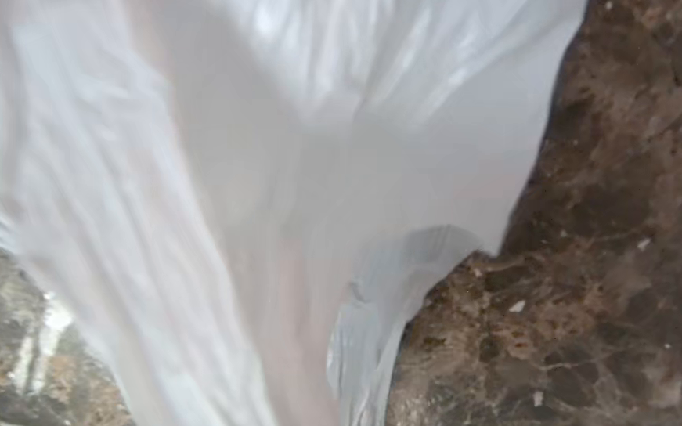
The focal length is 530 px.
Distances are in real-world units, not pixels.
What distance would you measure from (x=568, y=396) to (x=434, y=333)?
0.145 feet

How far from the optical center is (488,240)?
0.470 ft

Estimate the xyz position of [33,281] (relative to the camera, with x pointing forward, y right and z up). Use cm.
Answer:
(15.0, -8.5, -1.8)

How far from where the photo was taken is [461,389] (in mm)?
150

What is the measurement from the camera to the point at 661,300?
0.143 metres

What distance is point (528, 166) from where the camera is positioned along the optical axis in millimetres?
140

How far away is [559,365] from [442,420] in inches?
1.47

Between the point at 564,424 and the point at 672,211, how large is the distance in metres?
0.065

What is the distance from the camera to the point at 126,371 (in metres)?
0.140

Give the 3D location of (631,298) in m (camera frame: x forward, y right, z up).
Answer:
(0.143, 0.083, -0.023)

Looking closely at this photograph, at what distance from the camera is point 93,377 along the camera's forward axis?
0.155 m

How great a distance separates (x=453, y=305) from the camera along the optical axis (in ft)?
0.481

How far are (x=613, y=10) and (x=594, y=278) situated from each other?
6.6cm

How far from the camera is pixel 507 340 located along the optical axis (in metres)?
0.147

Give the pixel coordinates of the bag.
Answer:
[276,17]
